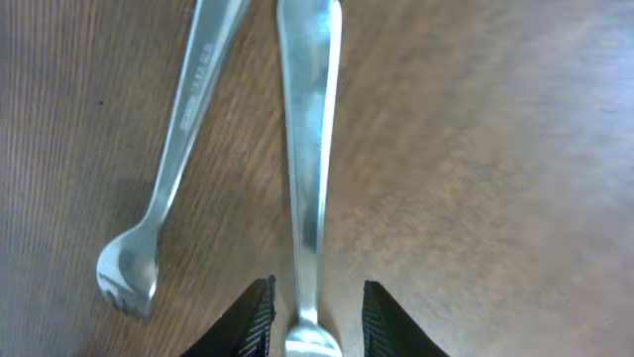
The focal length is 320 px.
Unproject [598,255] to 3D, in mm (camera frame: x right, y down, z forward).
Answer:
(92, 25, 103)

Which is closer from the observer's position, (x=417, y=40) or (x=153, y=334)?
(x=417, y=40)

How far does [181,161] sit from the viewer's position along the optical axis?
126mm

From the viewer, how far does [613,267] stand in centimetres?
10.3

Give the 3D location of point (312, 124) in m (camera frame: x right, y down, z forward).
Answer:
(-0.001, -0.018, 0.110)

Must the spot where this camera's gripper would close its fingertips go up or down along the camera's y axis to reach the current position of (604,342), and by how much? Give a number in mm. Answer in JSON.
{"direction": "down", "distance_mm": 23}

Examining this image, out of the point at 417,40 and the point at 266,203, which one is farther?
the point at 266,203

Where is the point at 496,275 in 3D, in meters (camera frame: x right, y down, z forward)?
(0.065, 0.035, 0.113)

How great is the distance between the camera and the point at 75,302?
17.3 centimetres

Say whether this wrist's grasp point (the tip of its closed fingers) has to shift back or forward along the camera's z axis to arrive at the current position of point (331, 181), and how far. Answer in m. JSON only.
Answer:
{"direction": "forward", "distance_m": 0.021}

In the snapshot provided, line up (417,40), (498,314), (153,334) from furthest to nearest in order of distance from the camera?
1. (153,334)
2. (498,314)
3. (417,40)

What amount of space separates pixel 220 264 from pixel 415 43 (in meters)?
0.115

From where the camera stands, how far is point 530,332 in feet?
0.386

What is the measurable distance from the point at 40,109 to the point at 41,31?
3.2 centimetres

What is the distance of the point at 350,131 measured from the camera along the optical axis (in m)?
0.108

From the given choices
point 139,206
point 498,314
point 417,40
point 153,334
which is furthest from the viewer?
point 153,334

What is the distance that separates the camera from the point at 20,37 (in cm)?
12.6

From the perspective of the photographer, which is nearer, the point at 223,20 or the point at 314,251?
the point at 223,20

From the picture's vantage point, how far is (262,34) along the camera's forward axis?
10.4 cm

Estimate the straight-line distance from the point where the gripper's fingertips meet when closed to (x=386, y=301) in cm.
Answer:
2.6

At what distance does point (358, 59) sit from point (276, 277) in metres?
0.091

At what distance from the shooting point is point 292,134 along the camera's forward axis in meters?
0.112

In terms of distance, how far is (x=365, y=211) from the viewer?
116 millimetres

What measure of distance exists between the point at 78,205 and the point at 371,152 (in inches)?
5.39

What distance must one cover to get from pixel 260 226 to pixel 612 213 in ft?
0.387

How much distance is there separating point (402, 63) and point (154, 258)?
0.421 ft

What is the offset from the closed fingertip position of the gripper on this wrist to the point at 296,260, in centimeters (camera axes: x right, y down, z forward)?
(-0.7, -0.1, 3.6)
